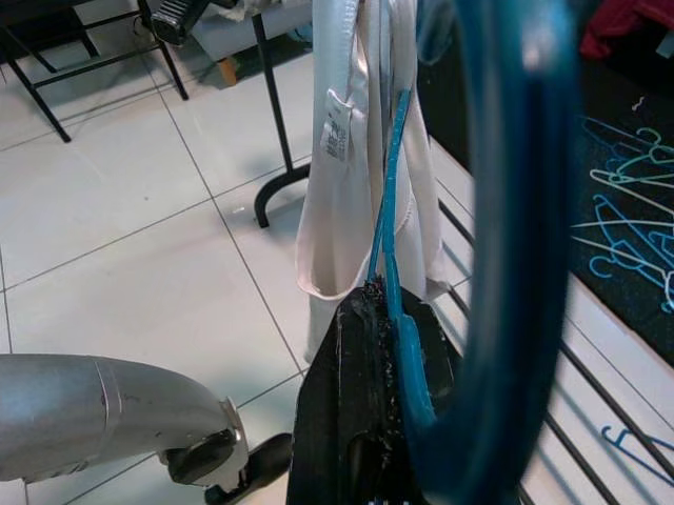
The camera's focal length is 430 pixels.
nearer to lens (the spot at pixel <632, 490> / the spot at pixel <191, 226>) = The spot at pixel <632, 490>.
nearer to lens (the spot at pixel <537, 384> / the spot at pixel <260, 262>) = The spot at pixel <537, 384>.
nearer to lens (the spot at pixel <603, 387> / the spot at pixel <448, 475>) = The spot at pixel <448, 475>.
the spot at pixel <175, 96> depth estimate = 51.9 inches.
